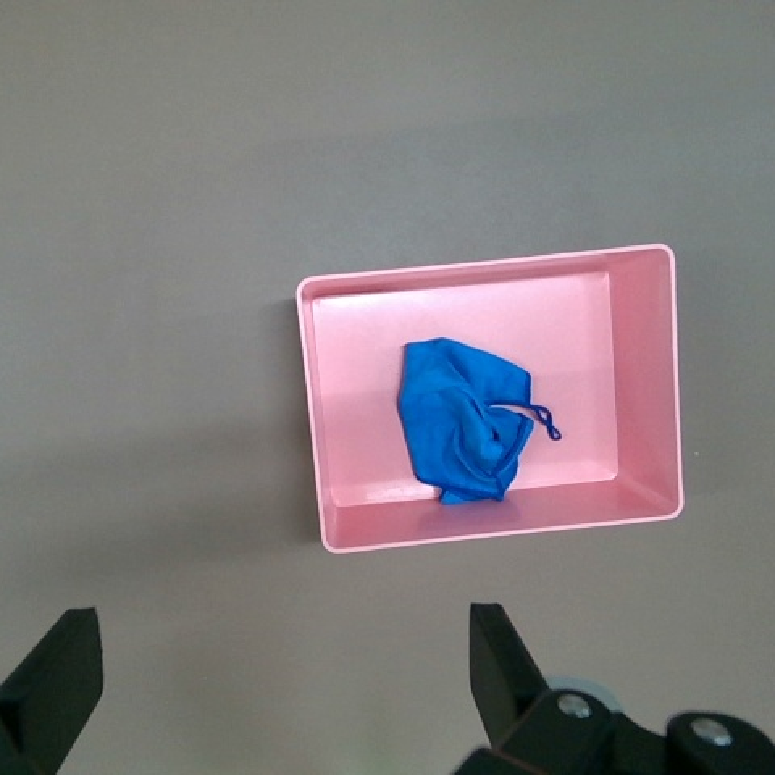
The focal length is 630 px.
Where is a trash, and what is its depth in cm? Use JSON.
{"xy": [460, 420], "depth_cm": 59.8}
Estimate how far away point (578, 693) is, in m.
0.11
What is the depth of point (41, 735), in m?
0.12
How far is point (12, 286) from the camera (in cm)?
61.5
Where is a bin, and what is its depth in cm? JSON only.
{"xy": [646, 388], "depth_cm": 57.9}
